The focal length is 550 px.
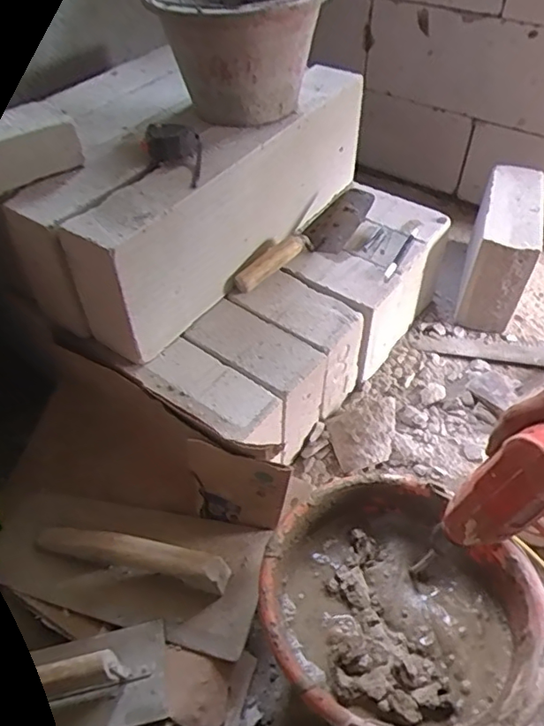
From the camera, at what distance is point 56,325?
0.805 meters

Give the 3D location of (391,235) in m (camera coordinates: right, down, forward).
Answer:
(0.207, -0.221, 0.954)

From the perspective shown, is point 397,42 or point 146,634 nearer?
point 146,634

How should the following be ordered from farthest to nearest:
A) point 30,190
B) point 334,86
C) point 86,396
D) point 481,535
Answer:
point 334,86 → point 86,396 → point 30,190 → point 481,535

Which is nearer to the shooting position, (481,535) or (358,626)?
(481,535)

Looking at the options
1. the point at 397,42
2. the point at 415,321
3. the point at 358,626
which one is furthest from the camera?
the point at 397,42

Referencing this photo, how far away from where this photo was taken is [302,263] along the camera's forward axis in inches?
35.70

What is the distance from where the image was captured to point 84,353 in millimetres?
787

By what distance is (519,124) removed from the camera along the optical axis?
46.23 inches

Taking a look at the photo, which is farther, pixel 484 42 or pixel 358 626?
pixel 484 42

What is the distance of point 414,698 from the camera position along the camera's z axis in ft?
1.766

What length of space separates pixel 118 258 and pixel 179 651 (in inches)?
18.72

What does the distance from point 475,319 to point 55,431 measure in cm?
77.7

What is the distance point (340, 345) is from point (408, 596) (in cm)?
35.1

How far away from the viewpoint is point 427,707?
1.759 ft

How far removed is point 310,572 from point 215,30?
2.276 ft

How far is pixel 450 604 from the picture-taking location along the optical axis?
612 millimetres

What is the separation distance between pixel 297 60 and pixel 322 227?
0.851 feet

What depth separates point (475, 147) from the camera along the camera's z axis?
127.0cm

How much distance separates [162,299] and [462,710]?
0.577 m

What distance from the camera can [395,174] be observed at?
1.355m

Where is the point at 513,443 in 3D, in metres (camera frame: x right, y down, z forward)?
(0.182, 0.061, 0.416)

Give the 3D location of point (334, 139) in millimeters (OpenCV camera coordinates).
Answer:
(105, -378, 933)
